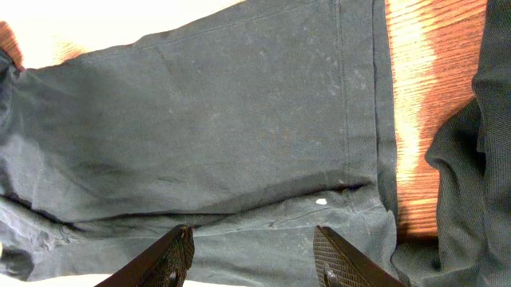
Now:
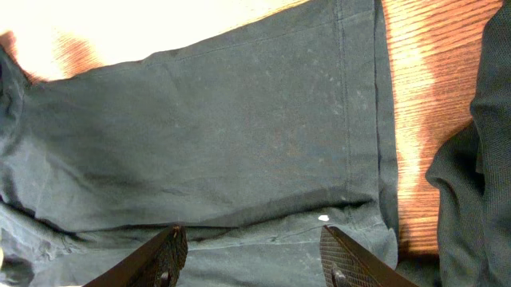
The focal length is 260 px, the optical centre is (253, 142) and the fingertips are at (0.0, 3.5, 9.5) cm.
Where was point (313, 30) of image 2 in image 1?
[309, 7]
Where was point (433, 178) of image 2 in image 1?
[432, 159]
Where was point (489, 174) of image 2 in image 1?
[490, 152]
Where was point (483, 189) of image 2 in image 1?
[484, 168]
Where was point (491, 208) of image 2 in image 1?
[492, 187]
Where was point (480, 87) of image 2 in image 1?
[482, 62]
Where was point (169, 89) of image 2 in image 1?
[162, 73]
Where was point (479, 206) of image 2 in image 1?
[479, 186]
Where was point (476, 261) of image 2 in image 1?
[475, 242]
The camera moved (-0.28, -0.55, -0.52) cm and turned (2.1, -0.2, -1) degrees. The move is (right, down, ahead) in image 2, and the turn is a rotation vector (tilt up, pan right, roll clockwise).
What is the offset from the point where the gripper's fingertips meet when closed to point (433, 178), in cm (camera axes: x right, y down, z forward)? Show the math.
Same point in image 1: (432, 159)
Lens distortion: small
Without the rotation = (432, 159) rotated by (-2.1, 0.2, 1) degrees = (434, 172)
Disparity in y = 172 - 178 = -6 px, too small to triangulate
Estimated depth ≈ 18.5 cm
Right of the camera ≈ 13.0 cm
Down from the camera ≈ 2.6 cm
Offset = (right, down, depth) - fingertips = (13.0, 2.6, 18.5) - (0.0, 3.5, 9.5) = (13.0, -0.9, 9.0) cm
Would the fingertips close on that exact spot? no
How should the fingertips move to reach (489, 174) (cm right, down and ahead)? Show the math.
Same point in image 1: (490, 152)
Lens distortion: small
Without the rotation = (490, 152) rotated by (-2.1, 0.2, 1) degrees = (492, 166)
Disparity in y = 166 - 174 = -8 px, too small to triangulate
Estimated depth ≈ 14.8 cm
Right of the camera ≈ 13.6 cm
Down from the camera ≈ 1.8 cm
Offset = (right, down, depth) - fingertips = (13.6, 1.8, 14.8) - (0.0, 3.5, 9.5) = (13.6, -1.7, 5.3) cm
Would the fingertips close on that exact spot? no
